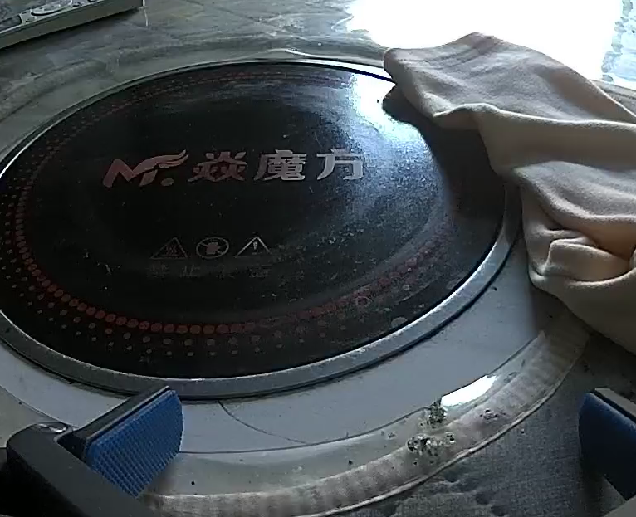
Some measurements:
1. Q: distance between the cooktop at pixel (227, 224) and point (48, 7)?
Approximately 31.0 cm
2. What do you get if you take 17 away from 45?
28
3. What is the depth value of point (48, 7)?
Approximately 41.1 cm
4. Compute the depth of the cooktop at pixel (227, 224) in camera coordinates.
Approximately 22.7 cm
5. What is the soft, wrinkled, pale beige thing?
A piece of cloth
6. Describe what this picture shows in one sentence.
A round black glass cooktop with Chinese lettering is set into a worn surface, with a pale cloth lying over its right edge and blue-padded gripper fingers in the foreground.
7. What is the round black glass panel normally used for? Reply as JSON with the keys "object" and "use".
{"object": "cooktop", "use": "heating pots and pans to cook food"}
